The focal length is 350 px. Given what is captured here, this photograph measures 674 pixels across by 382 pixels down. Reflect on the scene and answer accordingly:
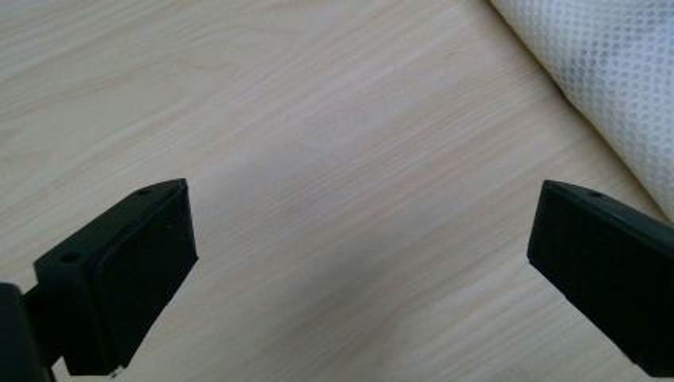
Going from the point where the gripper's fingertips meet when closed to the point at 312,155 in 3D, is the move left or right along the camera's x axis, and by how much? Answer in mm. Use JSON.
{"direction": "left", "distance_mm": 22}

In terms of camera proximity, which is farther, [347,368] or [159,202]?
[347,368]

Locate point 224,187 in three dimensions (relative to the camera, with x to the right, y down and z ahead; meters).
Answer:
(-0.055, -0.002, 0.168)

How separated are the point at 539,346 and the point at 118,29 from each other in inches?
10.50

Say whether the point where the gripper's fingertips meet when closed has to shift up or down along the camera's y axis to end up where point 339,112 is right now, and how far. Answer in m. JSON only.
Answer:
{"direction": "up", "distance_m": 0.048}

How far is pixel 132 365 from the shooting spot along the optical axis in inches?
5.84

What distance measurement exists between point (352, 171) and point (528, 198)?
8.6cm

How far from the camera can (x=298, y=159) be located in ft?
0.562

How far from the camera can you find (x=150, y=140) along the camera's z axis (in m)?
0.175

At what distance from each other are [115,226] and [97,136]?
140 millimetres

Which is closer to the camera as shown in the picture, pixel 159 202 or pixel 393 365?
pixel 159 202

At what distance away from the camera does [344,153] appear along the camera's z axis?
17.2 cm

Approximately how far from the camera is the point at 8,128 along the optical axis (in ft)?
0.581

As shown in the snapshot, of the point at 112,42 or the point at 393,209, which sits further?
the point at 112,42

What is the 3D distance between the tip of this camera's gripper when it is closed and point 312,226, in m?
0.054

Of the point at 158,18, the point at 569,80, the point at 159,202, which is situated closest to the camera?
the point at 159,202

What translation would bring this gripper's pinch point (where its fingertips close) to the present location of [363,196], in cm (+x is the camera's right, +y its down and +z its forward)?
(0.3, -0.5, 5.3)

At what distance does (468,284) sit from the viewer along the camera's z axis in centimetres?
15.5

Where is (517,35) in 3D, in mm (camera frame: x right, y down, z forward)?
(98, -85, 187)

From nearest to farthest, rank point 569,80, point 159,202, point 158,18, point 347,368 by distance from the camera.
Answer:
point 159,202 → point 347,368 → point 569,80 → point 158,18

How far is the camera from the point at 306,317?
153 mm

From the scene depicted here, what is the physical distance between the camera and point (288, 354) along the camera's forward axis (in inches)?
5.86

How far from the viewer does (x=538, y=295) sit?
15.4cm

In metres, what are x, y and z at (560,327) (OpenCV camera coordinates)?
(0.098, 0.059, 0.150)

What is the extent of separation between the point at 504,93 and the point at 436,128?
42 mm

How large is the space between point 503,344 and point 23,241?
225mm
